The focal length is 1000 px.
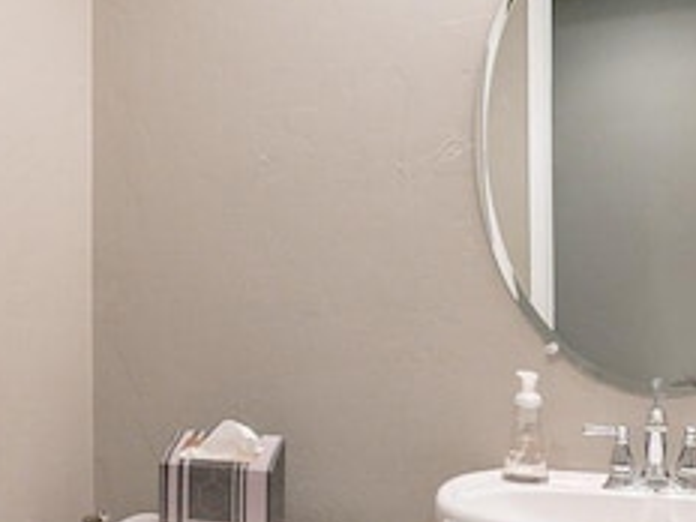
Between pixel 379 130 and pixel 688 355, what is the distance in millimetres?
681

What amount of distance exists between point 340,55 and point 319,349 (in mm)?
576

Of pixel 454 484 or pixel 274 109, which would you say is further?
pixel 274 109

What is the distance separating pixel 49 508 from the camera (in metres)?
1.97

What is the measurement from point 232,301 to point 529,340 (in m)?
0.59

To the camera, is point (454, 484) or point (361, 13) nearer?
point (454, 484)

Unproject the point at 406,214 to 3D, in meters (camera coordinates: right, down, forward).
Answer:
(0.10, -0.08, 1.96)

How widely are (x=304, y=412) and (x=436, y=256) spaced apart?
40cm

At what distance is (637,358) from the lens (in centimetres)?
184

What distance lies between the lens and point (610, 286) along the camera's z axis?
6.13 feet

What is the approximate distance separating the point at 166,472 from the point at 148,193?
0.62m

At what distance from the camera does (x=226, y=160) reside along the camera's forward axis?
6.80 ft

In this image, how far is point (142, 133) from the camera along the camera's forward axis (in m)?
2.14

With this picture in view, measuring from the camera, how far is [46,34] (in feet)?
6.66

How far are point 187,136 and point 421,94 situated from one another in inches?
19.4

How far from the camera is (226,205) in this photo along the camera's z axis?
207 centimetres

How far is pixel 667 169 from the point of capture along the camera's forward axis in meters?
1.86

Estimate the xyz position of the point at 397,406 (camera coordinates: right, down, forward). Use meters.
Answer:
(0.09, 0.28, 1.94)

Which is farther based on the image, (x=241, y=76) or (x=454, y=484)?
(x=241, y=76)

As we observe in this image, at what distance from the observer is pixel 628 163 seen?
1881 millimetres

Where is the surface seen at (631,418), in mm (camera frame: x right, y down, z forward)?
(479, 278, 1828)
